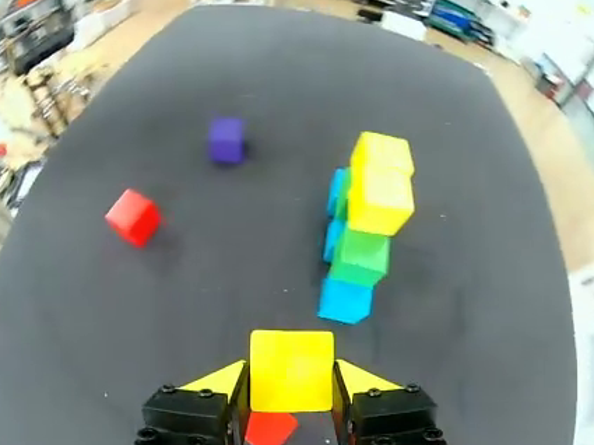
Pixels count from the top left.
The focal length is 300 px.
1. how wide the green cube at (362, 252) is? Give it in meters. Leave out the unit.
0.032
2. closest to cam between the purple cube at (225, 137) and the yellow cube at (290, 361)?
yellow cube
